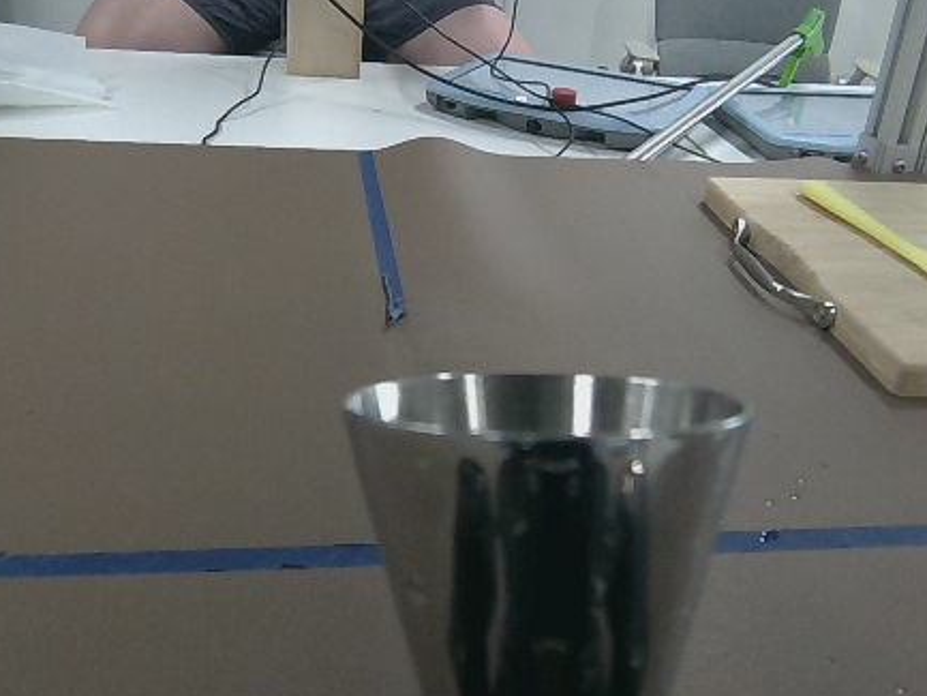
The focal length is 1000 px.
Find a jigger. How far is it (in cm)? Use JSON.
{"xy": [546, 508], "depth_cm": 17.5}
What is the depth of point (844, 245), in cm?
54.7
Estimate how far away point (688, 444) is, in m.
0.185
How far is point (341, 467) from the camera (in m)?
0.358
